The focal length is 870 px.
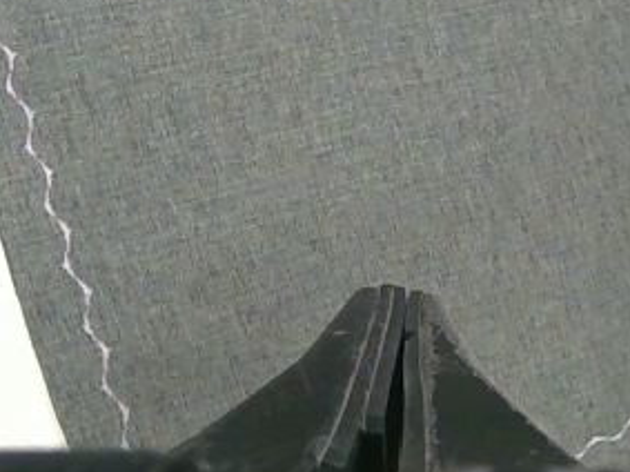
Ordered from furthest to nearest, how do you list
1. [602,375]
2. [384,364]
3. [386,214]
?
[602,375]
[386,214]
[384,364]

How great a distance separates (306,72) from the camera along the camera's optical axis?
35.9 cm

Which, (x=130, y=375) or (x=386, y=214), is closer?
(x=130, y=375)

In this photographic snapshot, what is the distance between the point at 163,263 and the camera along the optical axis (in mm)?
341

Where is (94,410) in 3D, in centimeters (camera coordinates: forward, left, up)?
(33.2, 7.9, -6.3)

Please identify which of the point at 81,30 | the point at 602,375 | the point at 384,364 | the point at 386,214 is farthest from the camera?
the point at 602,375

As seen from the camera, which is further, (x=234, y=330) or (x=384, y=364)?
(x=234, y=330)

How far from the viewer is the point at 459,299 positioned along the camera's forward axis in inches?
14.72

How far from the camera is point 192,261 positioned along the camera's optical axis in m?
0.344

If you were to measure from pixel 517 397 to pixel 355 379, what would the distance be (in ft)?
0.981

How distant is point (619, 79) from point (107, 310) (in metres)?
0.252

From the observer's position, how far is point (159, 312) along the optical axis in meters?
0.340

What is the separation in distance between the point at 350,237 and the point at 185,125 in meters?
0.079

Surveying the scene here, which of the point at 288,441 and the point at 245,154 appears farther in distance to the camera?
the point at 245,154

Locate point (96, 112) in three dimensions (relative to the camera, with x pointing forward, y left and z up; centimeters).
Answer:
(33.6, 8.0, 4.6)

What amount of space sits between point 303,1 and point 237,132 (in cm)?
6.2

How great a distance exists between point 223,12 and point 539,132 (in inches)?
5.86

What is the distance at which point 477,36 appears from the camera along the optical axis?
38.1 cm

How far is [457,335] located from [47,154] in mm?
178

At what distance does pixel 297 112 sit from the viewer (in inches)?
14.06

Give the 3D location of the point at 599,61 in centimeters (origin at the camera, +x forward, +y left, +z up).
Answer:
(39.9, -13.5, 8.3)

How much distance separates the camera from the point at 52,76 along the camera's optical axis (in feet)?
1.090

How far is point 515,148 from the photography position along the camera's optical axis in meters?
0.384
